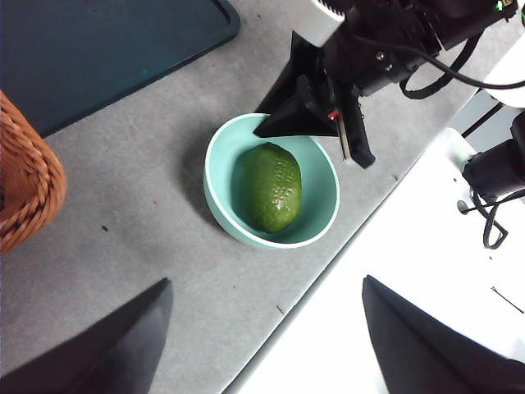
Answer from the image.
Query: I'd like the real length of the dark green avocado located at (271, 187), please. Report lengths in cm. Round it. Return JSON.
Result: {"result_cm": 8}
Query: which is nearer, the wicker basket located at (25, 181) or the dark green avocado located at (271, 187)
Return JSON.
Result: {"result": "wicker basket"}
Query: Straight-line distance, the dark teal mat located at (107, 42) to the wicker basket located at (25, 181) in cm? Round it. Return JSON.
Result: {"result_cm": 17}
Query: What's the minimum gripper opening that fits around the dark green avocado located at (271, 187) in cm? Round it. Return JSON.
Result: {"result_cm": 5}
